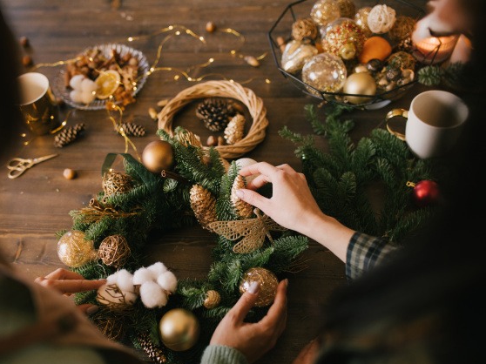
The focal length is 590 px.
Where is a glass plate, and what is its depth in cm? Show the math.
Pixel: (106, 52)
Opposite edges: (59, 96), (145, 57)
Apparent size = √((145 - 59)² + (96 - 57)²) = 94 px
Actual size ≈ 18.6 cm
Distance from the camera = focal length · actual size / apparent size = 590 · 18.6 / 94 = 116.7 cm
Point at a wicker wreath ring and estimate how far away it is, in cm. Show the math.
Pixel: (221, 92)
Opposite edges: (172, 98), (266, 125)
Apparent size = √((266 - 172)² + (125 - 98)²) = 98 px
Actual size ≈ 17.4 cm
Distance from the camera = focal length · actual size / apparent size = 590 · 17.4 / 98 = 104.8 cm
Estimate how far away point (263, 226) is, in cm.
86.8
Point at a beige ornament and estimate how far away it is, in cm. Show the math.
Pixel: (247, 232)
Opposite edges: (209, 228), (286, 229)
Apparent size = √((286 - 209)² + (229 - 228)²) = 77 px
Actual size ≈ 11.2 cm
Distance from the camera = focal length · actual size / apparent size = 590 · 11.2 / 77 = 85.8 cm
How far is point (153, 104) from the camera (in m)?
1.122
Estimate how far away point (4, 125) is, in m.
1.102
